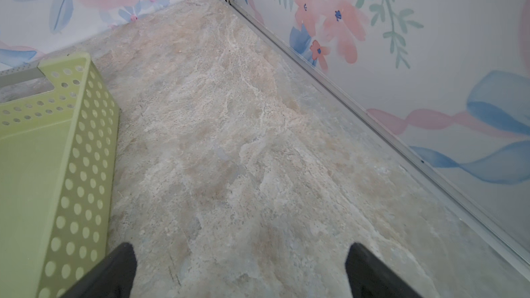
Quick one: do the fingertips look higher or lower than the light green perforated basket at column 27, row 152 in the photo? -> lower
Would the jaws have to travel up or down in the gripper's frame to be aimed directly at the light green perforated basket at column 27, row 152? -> down
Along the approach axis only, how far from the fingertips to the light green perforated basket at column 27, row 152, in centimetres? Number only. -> 19.3
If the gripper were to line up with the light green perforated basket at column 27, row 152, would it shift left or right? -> left
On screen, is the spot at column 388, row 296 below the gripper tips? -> yes
